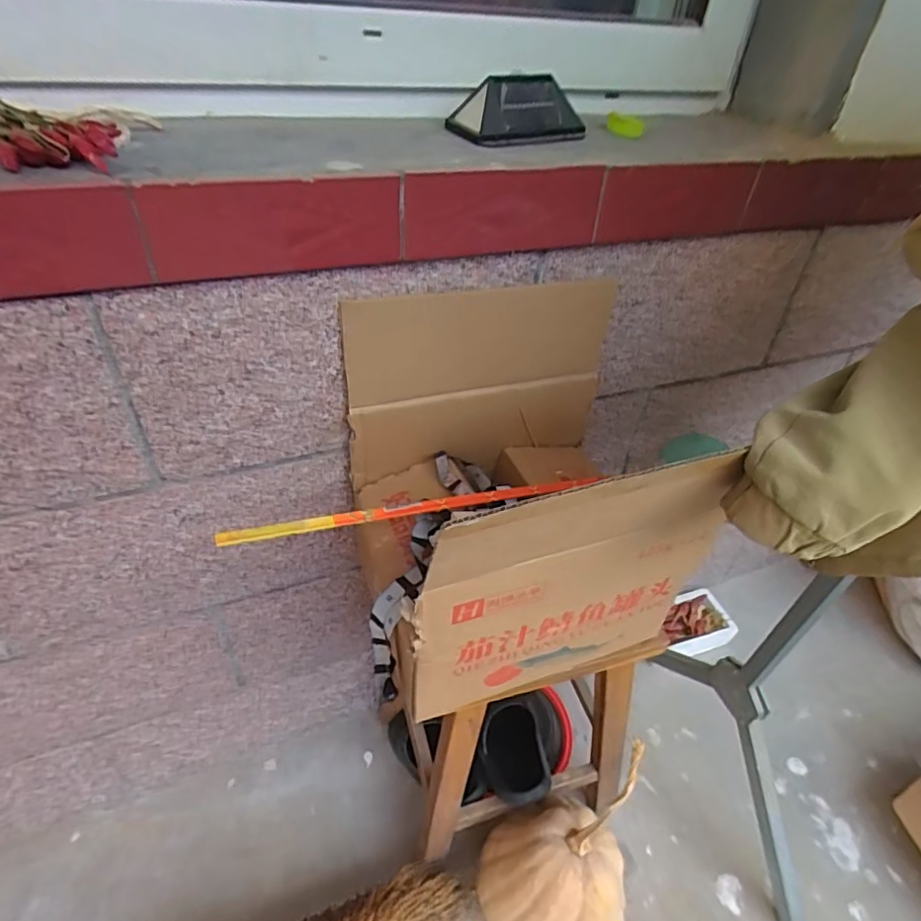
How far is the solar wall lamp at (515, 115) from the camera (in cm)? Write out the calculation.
Edge pixels: (445, 126), (580, 119)
Actual size ≈ 13.3 cm
Size in pixels = sqrt((580 - 445)^2 + (126 - 119)^2) = 135 px
Focal length ≈ 560 px
Depth = focal length * actual size / size in pixels = 560 * 13.3 / 135 = 55.2 cm
